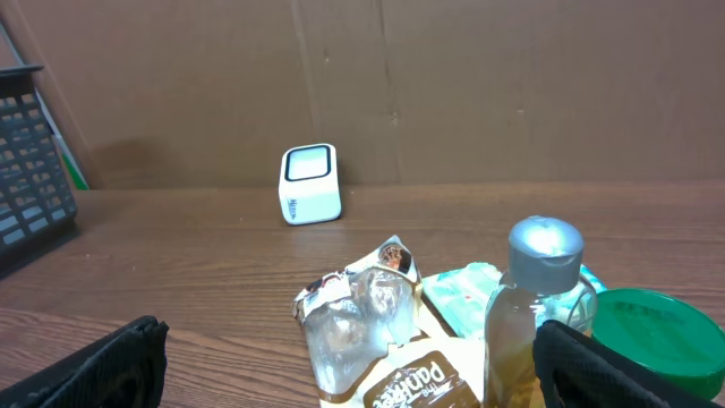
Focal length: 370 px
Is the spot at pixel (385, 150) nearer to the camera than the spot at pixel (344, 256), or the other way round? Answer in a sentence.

Depth-wise, of the spot at pixel (344, 256) and the spot at pixel (385, 150), the nearer is the spot at pixel (344, 256).

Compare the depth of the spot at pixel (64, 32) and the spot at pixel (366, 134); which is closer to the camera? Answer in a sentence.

From the camera's viewpoint, the closer of the spot at pixel (64, 32) and the spot at pixel (366, 134) is the spot at pixel (366, 134).

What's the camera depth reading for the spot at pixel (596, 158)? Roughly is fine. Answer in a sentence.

From the viewpoint of this photo, the spot at pixel (596, 158) is 53 cm away.

